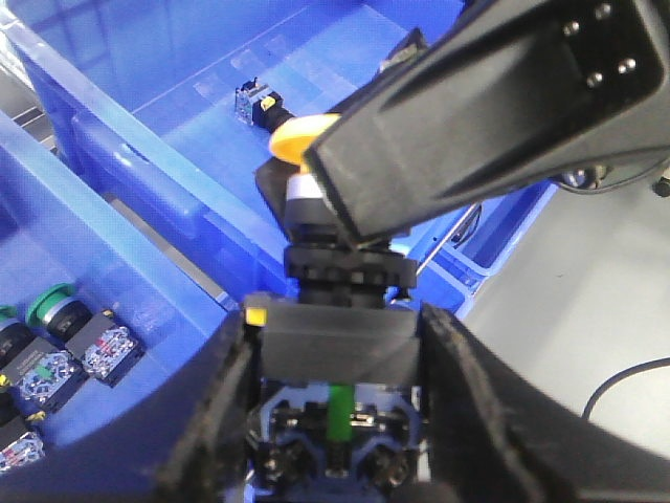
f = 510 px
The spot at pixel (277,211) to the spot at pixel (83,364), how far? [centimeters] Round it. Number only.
27
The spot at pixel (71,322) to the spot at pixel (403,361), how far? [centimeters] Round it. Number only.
33
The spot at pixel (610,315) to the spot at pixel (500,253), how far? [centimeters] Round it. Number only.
64
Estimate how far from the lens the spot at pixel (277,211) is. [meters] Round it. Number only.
0.15
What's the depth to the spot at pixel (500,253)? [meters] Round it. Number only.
1.01
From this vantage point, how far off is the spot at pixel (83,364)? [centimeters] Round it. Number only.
35
